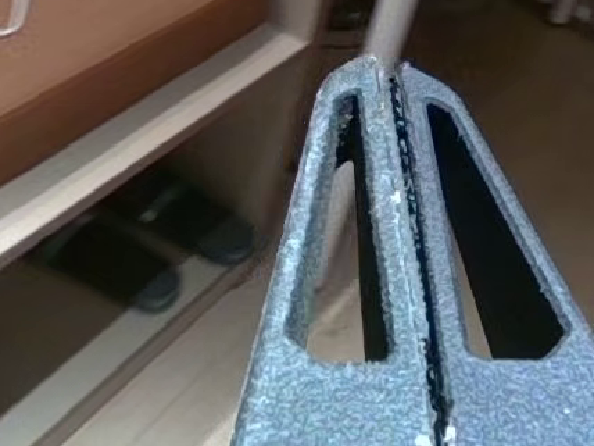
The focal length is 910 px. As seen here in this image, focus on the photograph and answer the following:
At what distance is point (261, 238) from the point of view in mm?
1324

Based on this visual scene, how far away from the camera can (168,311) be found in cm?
121.6

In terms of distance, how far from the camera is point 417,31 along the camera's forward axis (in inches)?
77.64

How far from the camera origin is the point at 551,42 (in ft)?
6.652

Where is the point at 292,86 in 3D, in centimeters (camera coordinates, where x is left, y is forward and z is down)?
(0.7, 113.1, -17.3)

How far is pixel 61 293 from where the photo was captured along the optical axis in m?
1.201

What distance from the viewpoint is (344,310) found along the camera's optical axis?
138.2 cm

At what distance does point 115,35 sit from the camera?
0.853 metres

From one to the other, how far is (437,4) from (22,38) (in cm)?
137.2

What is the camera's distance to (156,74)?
929mm

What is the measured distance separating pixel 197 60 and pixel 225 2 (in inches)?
2.82

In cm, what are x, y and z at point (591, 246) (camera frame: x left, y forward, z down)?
(-51.2, 157.4, 3.9)

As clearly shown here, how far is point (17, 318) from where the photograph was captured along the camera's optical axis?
1162 millimetres

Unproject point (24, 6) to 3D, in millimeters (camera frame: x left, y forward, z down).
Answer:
(262, 848, -207)

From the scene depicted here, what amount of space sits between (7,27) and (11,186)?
0.149 m
